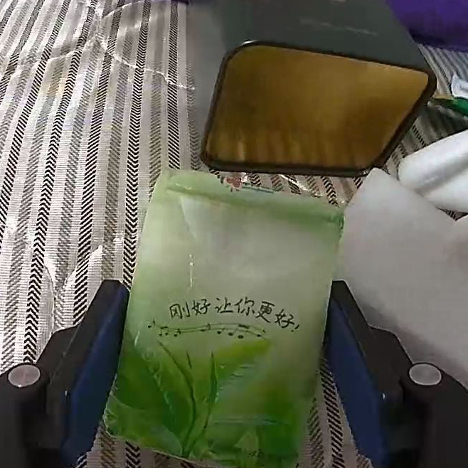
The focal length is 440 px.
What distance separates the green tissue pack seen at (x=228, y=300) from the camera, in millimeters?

About 103mm from the camera.

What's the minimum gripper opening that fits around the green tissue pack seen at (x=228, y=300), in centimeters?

Roughly 4.9cm.

